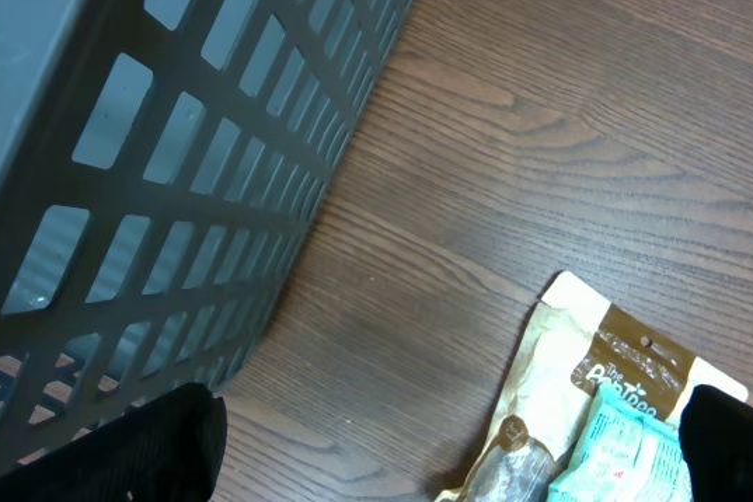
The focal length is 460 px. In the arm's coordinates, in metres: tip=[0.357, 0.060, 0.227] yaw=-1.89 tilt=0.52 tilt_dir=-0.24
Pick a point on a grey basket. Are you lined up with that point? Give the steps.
Grey basket: pixel (93, 338)
Where the gripper would land: (450, 316)
Error right in the image ≈ -0.109 m
Error up in the image ≈ 0.008 m (measured parallel to the ground, though from here the point appears below the landing spot)
Image right, in the arm's axes = (cos(yaw), sin(yaw)) = (cos(-1.89), sin(-1.89)) = (-0.314, -0.949)
Image up, in the arm's axes = (-sin(yaw), cos(yaw)) = (0.949, -0.314)
Move = error right * image right + error up * image up = -0.109 * (-0.314, -0.949) + 0.008 * (0.949, -0.314) = (0.042, 0.101) m
Target = tip + move = (0.357, 0.060) + (0.042, 0.101) = (0.399, 0.161) m
Length of the move = sqrt(0.042^2 + 0.101^2) = 0.109 m
Lined up (within 0.02 m)? 0.109 >= 0.02, so no
